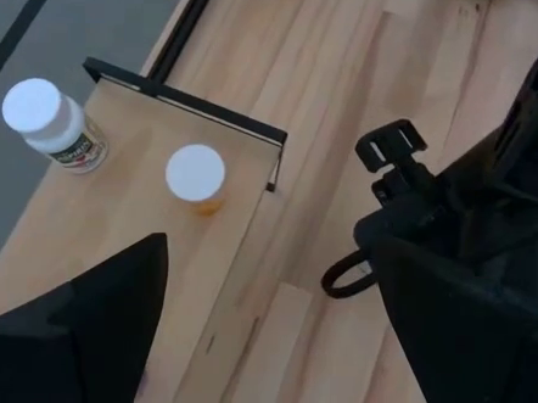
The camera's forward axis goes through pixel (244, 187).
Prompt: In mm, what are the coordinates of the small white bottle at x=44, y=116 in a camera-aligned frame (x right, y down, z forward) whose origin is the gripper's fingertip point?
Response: (-155, -71, 175)

